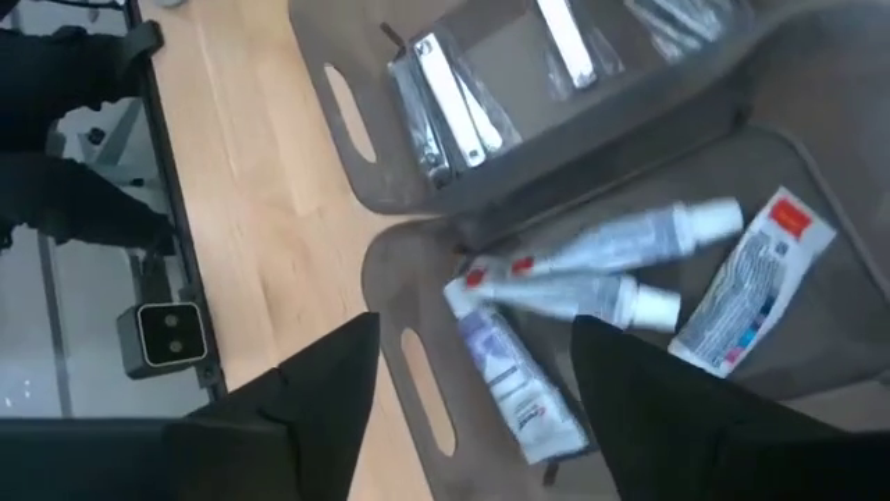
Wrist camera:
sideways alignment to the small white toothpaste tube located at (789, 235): 0.137 meters right
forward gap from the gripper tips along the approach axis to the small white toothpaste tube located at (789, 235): 0.084 meters
